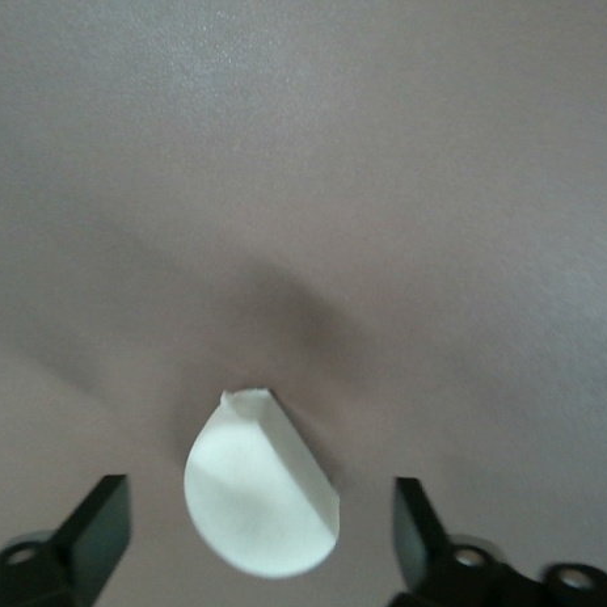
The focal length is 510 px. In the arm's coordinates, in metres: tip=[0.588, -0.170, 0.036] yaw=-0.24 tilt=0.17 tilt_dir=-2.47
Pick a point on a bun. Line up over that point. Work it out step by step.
Bun: pixel (260, 496)
Going straight down, the gripper lands at: (262, 505)
Offset right in the image ≈ -0.001 m
Offset up in the image ≈ 0.003 m
Image right, in the arm's axes = (cos(yaw), sin(yaw)) = (cos(-0.24), sin(-0.24)) = (0.971, -0.238)
Image up, in the arm's axes = (-sin(yaw), cos(yaw)) = (0.238, 0.971)
Move = offset right * image right + offset up * image up = -0.001 * (0.971, -0.238) + 0.003 * (0.238, 0.971) = (0.000, 0.003) m
Target = tip + move = (0.588, -0.170) + (0.000, 0.003) = (0.588, -0.167) m
Length of the move = sqrt(0.000^2 + 0.003^2) = 0.003 m
Already lined up (within 0.02 m)? 0.003 < 0.02, so yes
